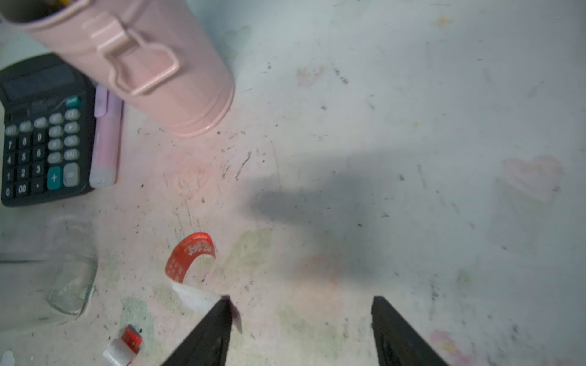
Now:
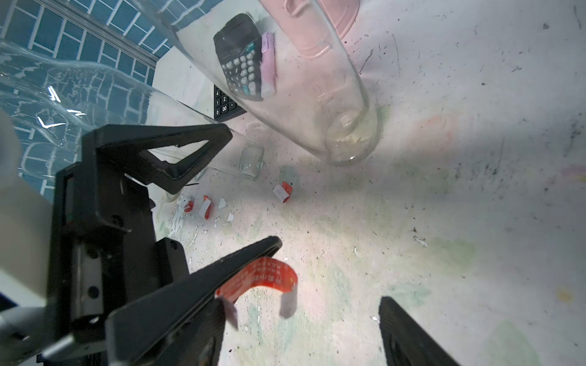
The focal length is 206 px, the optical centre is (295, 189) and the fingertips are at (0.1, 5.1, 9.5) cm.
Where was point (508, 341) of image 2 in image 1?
out of view
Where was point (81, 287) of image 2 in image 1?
out of view
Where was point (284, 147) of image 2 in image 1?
[131, 267]
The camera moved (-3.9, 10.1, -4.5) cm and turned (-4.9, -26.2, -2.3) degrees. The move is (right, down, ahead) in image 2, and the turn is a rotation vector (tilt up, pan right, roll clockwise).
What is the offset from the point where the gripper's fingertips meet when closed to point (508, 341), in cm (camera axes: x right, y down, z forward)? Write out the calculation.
In image 1: out of view, so can't triangulate
Depth by eye ≈ 14.0 cm
Right of the camera ≈ 14.6 cm
Down from the camera ≈ 9.7 cm
Offset = (right, down, depth) − fingertips = (14.6, 9.7, 14.0) − (0.1, 5.1, 9.5) = (14.5, 4.6, 4.5) cm
Would the fingertips close on that exact spot? no
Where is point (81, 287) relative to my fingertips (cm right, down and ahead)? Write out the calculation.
In image 1: out of view, so can't triangulate
Depth by eye ≈ 9.1 cm
Right of the camera ≈ -9.5 cm
Down from the camera ≈ 4.0 cm
Offset = (right, down, depth) − fingertips = (-9.5, 4.0, 9.1) − (0.1, 5.1, 9.5) = (-9.6, -1.1, -0.4) cm
Would the fingertips close on that exact spot? no
